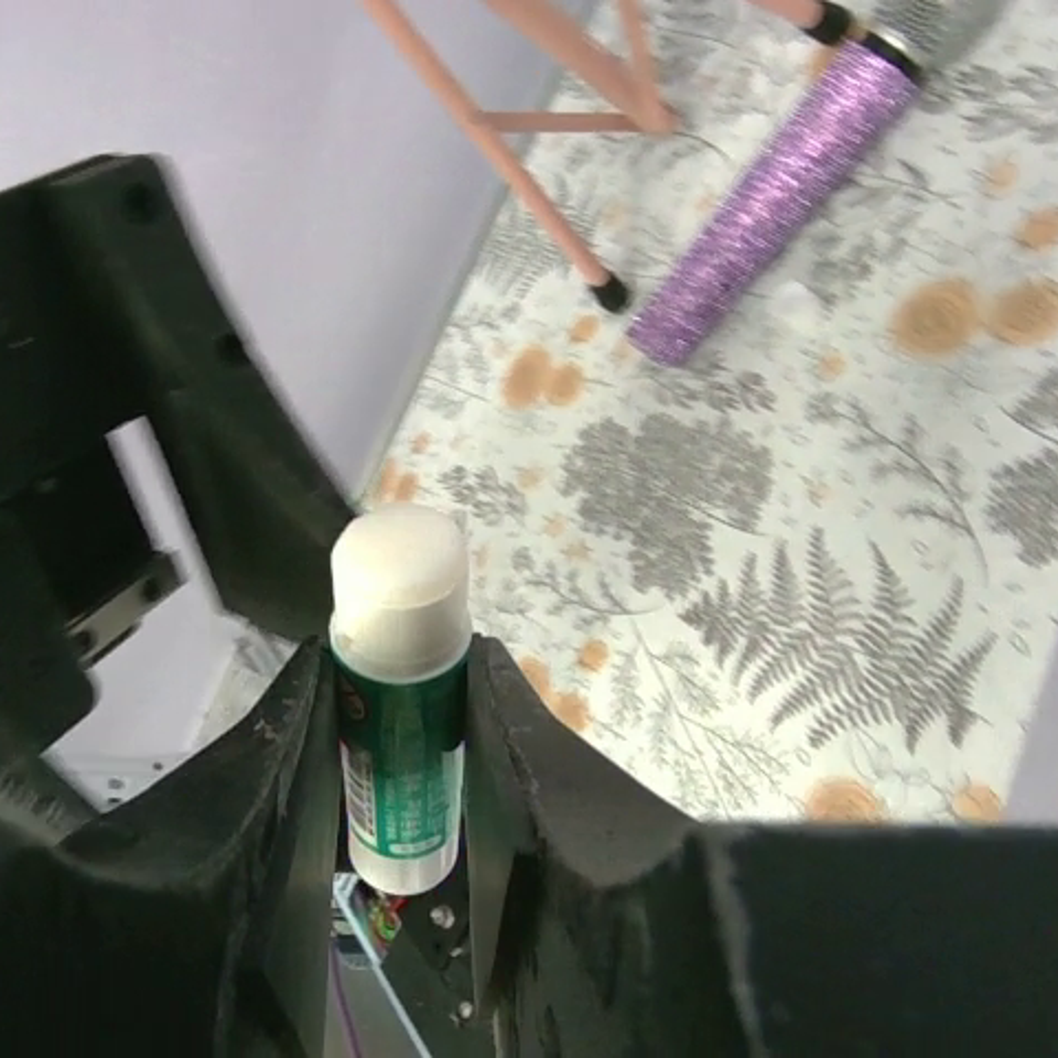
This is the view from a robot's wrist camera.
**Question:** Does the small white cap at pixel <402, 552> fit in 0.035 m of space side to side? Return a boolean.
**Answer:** true

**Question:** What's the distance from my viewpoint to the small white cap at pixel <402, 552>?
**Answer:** 120 mm

